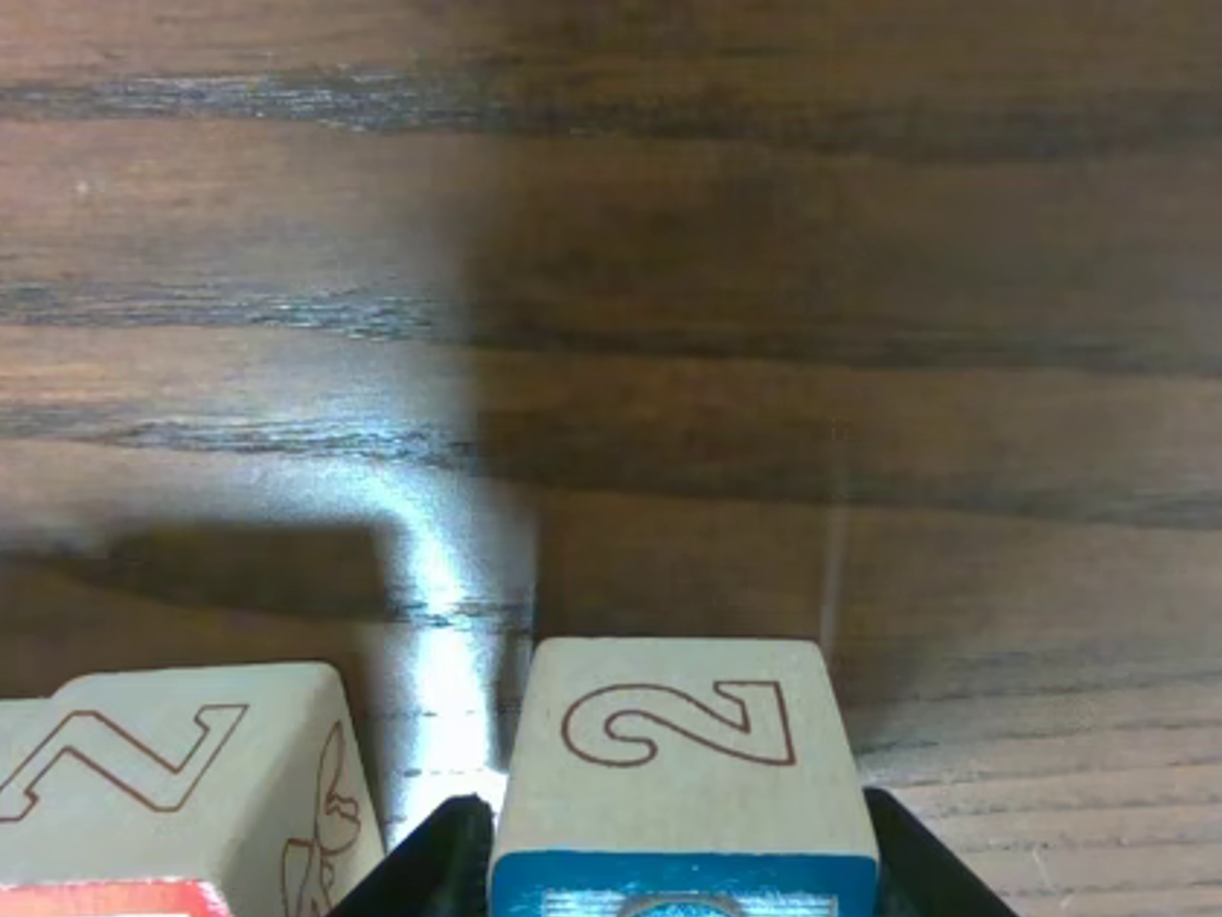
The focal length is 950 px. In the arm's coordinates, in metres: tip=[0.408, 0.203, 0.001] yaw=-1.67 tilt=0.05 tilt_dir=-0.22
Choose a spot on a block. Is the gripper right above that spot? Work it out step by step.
Block: at (685, 842)
Where the gripper would land: (652, 866)
Offset right in the image ≈ 0.003 m
Offset up in the image ≈ 0.017 m
Image right, in the arm's axes = (cos(yaw), sin(yaw)) = (cos(-1.67), sin(-1.67)) = (-0.099, -0.995)
Image up, in the arm's axes = (-sin(yaw), cos(yaw)) = (0.995, -0.099)
Move = offset right × image right + offset up × image up = 0.003 × (-0.099, -0.995) + 0.017 × (0.995, -0.099) = (0.017, -0.005) m
Goal = tip + move = (0.408, 0.203) + (0.017, -0.005) = (0.425, 0.198) m
Distance to move = √(0.017² + (-0.005)²) = 0.018 m
Lined up (within 0.02 m)? 0.018 < 0.02, so yes
